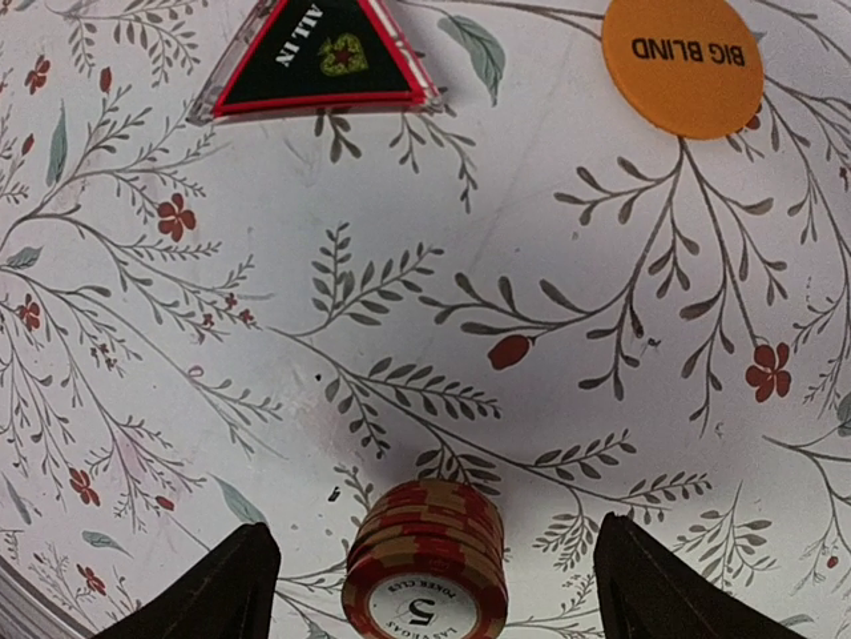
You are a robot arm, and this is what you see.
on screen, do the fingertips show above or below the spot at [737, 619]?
Above

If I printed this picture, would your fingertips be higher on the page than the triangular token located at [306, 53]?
No

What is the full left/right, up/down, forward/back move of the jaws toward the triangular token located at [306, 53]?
Left 3.3 cm; up 10.6 cm; forward 6.0 cm

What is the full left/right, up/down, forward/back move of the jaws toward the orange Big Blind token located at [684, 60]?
Right 6.6 cm; up 10.8 cm; forward 4.9 cm

